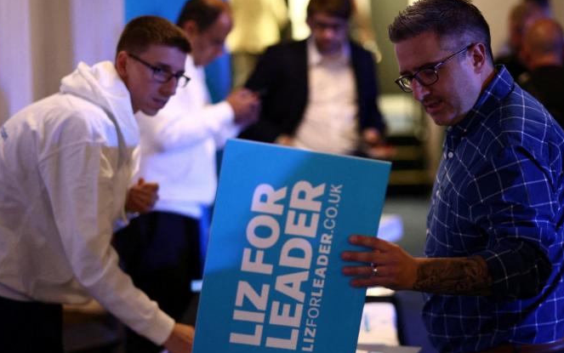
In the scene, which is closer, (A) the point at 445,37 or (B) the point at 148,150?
(A) the point at 445,37

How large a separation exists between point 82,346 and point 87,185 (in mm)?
1570

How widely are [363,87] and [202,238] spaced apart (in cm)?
107

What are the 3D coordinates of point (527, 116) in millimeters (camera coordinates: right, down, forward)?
(424, -104, 1513)

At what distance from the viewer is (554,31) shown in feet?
10.8

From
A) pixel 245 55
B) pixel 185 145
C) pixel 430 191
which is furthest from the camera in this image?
pixel 430 191

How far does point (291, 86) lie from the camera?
3933mm

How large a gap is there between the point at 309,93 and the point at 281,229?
8.35 ft

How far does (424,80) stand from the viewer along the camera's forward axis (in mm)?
1539

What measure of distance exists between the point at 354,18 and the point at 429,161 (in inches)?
75.7

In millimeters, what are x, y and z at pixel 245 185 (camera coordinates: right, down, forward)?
(-59, 15, 1435)

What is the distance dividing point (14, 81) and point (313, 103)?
59.3 inches

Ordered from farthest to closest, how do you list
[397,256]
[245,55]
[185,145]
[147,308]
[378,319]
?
1. [245,55]
2. [185,145]
3. [378,319]
4. [147,308]
5. [397,256]

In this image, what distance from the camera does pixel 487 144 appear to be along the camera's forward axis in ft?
4.92

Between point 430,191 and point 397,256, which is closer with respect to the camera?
point 397,256

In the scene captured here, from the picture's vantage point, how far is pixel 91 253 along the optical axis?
6.09ft

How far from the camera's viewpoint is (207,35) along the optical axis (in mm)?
3265

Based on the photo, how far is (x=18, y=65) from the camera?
2802 millimetres

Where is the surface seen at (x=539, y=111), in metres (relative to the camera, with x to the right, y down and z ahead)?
(0.46, -0.11, 1.55)

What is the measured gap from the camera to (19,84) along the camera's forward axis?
111 inches

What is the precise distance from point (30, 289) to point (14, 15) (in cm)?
107

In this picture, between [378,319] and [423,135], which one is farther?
[423,135]

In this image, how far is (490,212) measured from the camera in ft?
4.82
